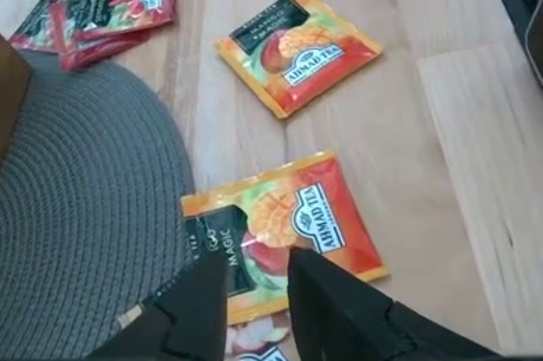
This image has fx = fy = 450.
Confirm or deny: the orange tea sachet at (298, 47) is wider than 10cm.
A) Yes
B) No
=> B
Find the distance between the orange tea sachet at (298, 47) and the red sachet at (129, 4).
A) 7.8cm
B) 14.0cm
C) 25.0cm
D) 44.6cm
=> B
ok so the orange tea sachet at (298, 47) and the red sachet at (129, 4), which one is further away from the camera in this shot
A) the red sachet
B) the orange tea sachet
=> A
